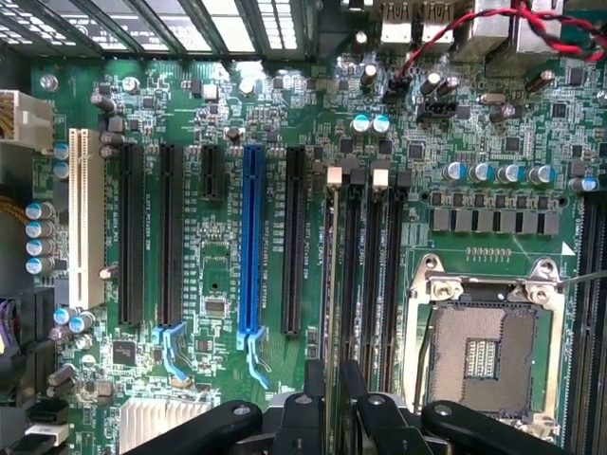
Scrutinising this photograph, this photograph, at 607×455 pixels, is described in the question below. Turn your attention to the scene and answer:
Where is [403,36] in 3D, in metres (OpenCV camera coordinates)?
(0.044, -0.086, 0.163)

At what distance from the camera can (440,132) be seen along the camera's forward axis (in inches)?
7.11

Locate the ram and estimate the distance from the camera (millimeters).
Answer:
[331,275], 182 millimeters

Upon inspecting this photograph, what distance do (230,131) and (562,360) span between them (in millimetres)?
201

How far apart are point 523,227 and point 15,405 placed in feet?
0.825

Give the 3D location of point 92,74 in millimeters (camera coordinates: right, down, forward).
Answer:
(-106, -79, 185)

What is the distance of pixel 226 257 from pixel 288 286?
35mm

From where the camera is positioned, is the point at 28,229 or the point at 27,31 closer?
the point at 27,31

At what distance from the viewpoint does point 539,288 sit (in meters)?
0.177

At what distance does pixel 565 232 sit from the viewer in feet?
0.592

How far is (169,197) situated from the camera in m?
0.181

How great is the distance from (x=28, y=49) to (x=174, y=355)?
0.165 m

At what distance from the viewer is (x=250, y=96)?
184 millimetres

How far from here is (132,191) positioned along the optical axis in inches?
7.15

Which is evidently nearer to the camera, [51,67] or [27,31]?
[27,31]

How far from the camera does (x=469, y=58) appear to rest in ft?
0.567

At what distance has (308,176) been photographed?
0.606 feet

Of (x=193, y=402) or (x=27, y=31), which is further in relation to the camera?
(x=193, y=402)
